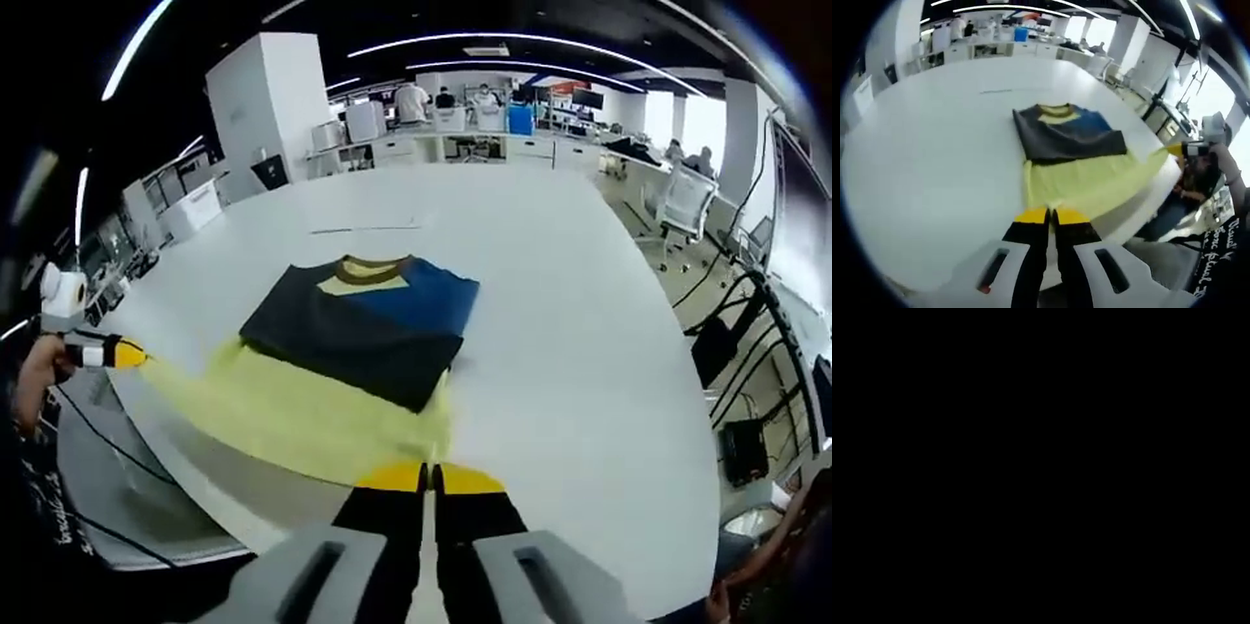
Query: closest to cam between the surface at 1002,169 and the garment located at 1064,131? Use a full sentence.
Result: Depth-wise, of the surface at 1002,169 and the garment located at 1064,131, the nearer is the surface at 1002,169.
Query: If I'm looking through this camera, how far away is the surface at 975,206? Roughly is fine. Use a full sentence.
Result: Relative to the camera, the surface at 975,206 sits at a depth of 195 millimeters.
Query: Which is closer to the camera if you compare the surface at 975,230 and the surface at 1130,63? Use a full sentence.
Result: Of the surface at 975,230 and the surface at 1130,63, nearest the camera position is the surface at 975,230.
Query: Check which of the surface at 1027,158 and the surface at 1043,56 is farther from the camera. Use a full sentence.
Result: Comparing the surface at 1043,56 and the surface at 1027,158, the more distant object is the surface at 1043,56.
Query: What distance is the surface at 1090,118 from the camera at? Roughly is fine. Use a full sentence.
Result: The depth of the surface at 1090,118 is 431 millimeters.
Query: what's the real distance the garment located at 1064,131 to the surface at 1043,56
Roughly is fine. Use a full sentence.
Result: Going straight from the garment located at 1064,131 to the surface at 1043,56 covers 2285 millimeters.
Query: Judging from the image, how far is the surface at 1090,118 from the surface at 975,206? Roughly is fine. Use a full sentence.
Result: The surface at 975,206 lies at a distance from the surface at 1090,118 of about 408 millimeters.
